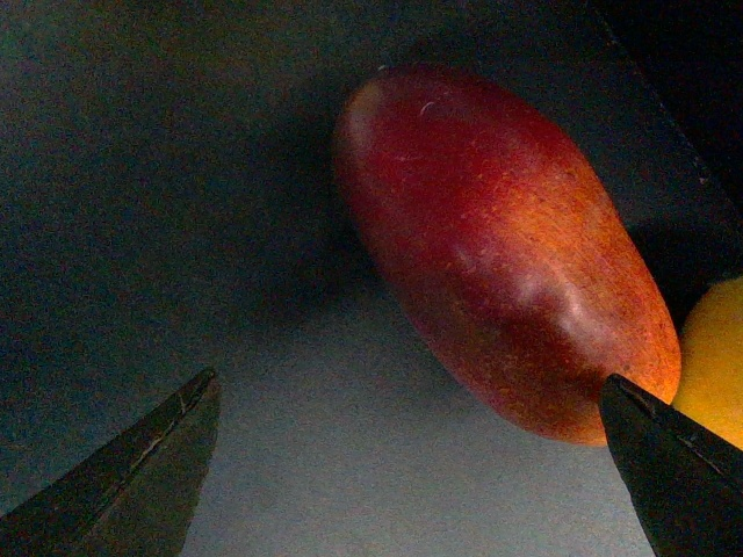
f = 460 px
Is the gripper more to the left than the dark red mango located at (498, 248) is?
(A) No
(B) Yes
(B)
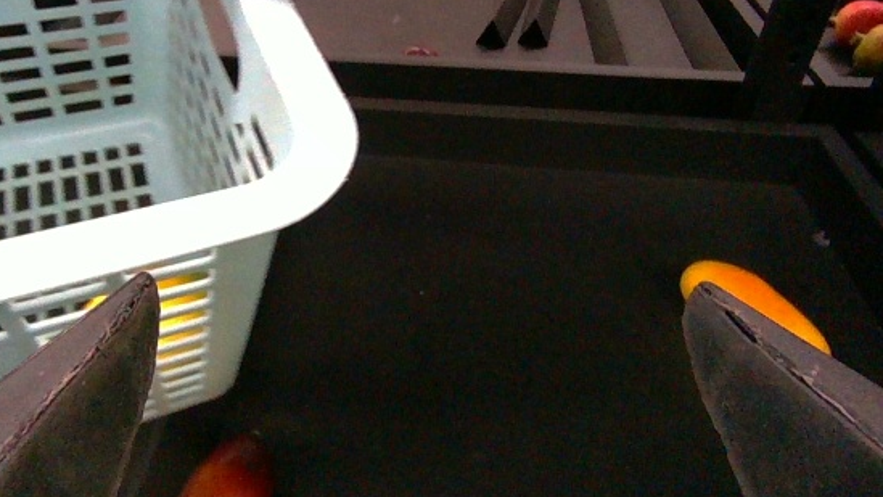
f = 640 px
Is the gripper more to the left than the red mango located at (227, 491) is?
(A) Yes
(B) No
(B)
